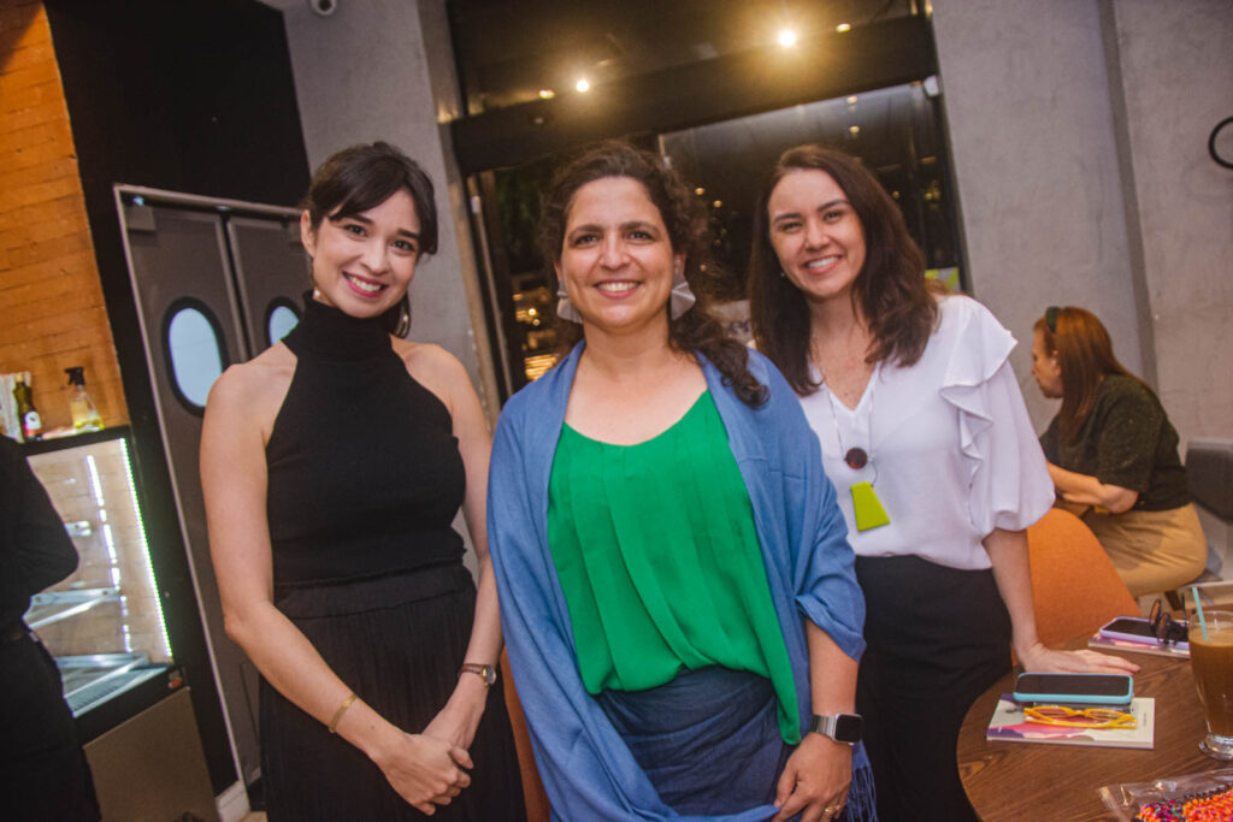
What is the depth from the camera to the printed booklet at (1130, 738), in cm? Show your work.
Edge pixels: (990, 721), (1154, 725)
Physical size parallel to the image plane ≈ 25.6 cm
Apparent size = sqrt((1154 - 990)^2 + (725 - 721)^2) = 164 px
Focal length ≈ 850 px
Depth = focal length * physical size / apparent size = 850 * 25.6 / 164 = 132.7 cm
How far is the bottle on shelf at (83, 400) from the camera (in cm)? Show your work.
Edge pixels: (73, 366), (89, 431)
Physical size parallel to the image plane ≈ 24.2 cm
Apparent size = sqrt((89 - 73)^2 + (431 - 366)^2) = 67 px
Depth = focal length * physical size / apparent size = 850 * 24.2 / 67 = 307.0 cm
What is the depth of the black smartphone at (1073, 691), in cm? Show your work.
Edge pixels: (1014, 687), (1133, 690)
Physical size parallel to the image plane ≈ 19.6 cm
Apparent size = sqrt((1133 - 1014)^2 + (690 - 687)^2) = 119 px
Depth = focal length * physical size / apparent size = 850 * 19.6 / 119 = 140.0 cm
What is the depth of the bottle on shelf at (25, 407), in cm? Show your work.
Edge pixels: (19, 375), (34, 440)
Physical size parallel to the image plane ≈ 22.8 cm
Apparent size = sqrt((34 - 19)^2 + (440 - 375)^2) = 67 px
Depth = focal length * physical size / apparent size = 850 * 22.8 / 67 = 289.3 cm
